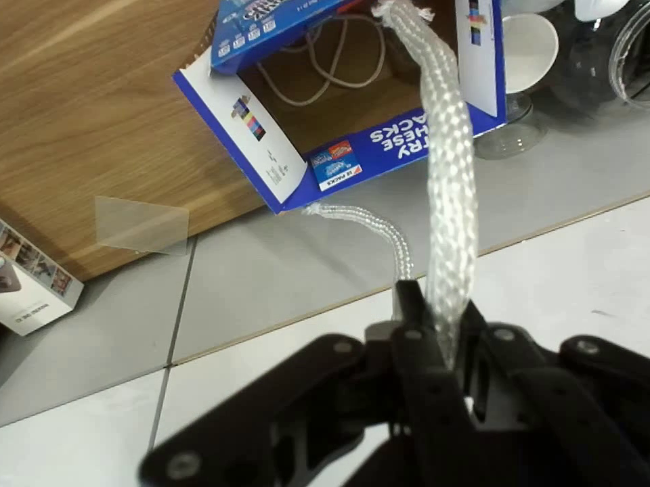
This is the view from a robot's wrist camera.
What is the distance between the carton box seen at (379, 143) and the spot at pixel (260, 53), measured point to point, in inches? Don't use digits.
Answer: six inches
